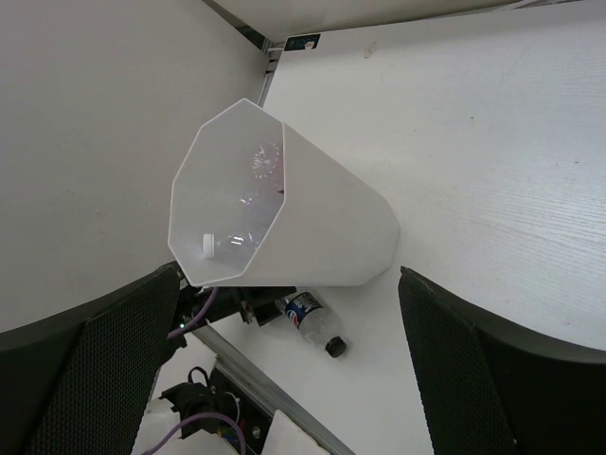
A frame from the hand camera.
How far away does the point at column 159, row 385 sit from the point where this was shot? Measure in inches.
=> Its depth is about 36.7 in.
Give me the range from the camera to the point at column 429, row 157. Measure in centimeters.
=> Depth: 57.4 cm.
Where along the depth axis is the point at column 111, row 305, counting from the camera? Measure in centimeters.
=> That's 10.2 cm.
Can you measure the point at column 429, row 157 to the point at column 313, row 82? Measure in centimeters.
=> My estimate is 33.9 cm.
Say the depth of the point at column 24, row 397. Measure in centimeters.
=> Close to 6.9 cm.
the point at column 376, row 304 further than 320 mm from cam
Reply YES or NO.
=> YES
